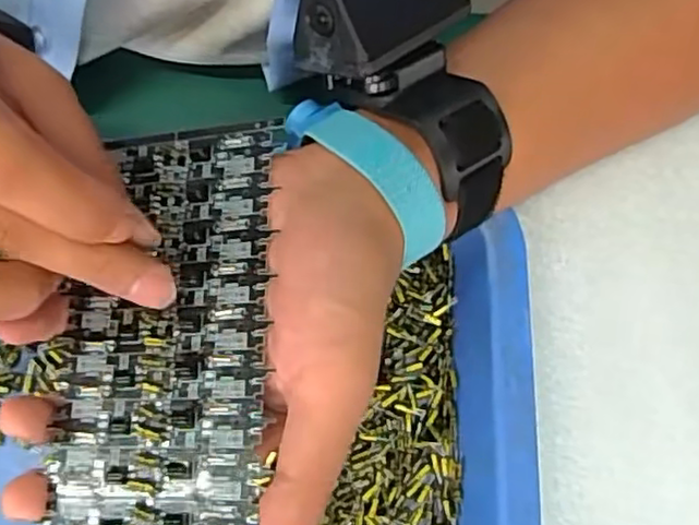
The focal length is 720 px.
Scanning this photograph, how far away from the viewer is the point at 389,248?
245 mm

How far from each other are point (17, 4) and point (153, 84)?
74 mm

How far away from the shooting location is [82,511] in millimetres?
227

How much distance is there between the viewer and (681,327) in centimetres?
33.1

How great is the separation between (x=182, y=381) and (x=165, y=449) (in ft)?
0.07

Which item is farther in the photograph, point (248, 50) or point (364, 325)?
point (248, 50)

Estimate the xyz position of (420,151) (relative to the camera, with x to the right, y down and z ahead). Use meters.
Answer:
(0.024, -0.038, 0.255)

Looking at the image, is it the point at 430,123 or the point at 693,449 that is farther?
the point at 693,449

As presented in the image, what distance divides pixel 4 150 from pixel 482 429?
207mm

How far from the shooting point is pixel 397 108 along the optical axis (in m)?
0.26

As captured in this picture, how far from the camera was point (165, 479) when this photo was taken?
22.5 cm

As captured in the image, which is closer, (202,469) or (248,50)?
(202,469)

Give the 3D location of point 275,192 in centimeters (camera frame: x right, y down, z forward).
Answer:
(-2.6, -2.4, 25.0)

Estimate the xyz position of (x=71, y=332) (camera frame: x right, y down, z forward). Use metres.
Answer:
(-0.099, 0.025, 0.250)

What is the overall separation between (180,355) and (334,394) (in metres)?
0.06

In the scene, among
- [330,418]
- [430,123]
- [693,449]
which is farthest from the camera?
[693,449]

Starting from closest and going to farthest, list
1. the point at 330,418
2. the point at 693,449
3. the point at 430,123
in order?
the point at 330,418
the point at 430,123
the point at 693,449

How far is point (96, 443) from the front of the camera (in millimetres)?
234

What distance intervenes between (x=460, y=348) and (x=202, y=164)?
0.453ft

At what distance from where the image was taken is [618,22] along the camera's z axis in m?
0.31

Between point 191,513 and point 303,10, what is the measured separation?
0.17 metres

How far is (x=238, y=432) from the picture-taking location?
0.23 meters

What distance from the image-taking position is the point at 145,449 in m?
0.23
